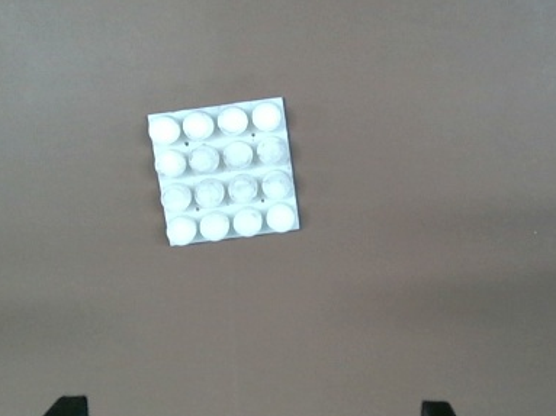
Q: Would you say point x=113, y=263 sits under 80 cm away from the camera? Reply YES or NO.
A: YES
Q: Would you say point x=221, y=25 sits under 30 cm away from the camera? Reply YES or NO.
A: NO
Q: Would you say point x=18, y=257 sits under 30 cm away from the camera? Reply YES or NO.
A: NO
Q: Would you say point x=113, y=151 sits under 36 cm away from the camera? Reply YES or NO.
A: NO
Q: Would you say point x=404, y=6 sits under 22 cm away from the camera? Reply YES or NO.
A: NO
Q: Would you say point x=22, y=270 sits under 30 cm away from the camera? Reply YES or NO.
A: NO
